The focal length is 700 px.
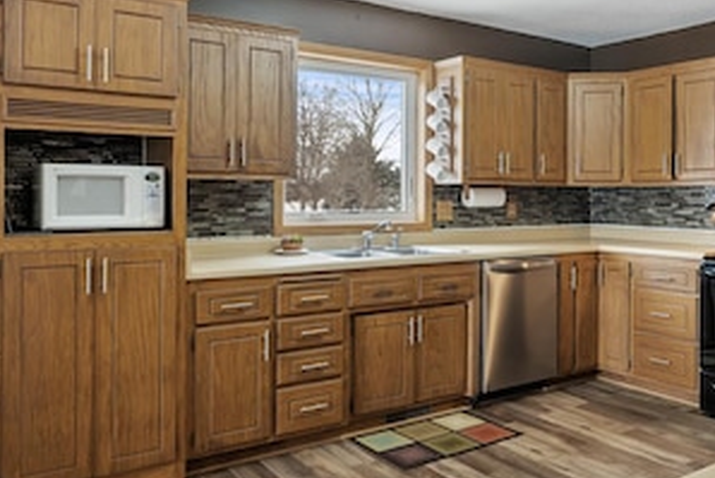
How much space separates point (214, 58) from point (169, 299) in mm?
1235

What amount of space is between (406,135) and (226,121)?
60.2 inches

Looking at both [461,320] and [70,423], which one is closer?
[70,423]

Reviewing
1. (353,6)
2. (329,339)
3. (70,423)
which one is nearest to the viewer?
(70,423)

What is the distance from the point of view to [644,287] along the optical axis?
4430mm

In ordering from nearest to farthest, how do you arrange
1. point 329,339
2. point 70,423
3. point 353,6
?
point 70,423
point 329,339
point 353,6

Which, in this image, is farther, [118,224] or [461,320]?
[461,320]

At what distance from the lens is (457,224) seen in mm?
4924

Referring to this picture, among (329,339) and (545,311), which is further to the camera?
(545,311)

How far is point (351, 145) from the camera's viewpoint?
457 cm

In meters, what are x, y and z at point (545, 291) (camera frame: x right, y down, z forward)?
(1.24, 0.34, 4.45)

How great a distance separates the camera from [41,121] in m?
2.93

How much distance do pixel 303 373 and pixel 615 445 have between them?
64.4 inches

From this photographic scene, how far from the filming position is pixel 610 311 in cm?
467

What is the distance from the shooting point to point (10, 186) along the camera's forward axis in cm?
334

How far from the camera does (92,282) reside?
9.93 feet

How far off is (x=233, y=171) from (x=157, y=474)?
1454 millimetres

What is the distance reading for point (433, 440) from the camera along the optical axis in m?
3.69

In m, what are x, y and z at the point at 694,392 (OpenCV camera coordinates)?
(2.07, 0.93, 4.12)

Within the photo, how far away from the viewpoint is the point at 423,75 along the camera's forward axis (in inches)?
185

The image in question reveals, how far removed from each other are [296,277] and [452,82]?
1.89m

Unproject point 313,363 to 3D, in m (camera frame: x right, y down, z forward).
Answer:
(-0.20, 0.62, 3.62)

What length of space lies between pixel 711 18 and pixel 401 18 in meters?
2.14
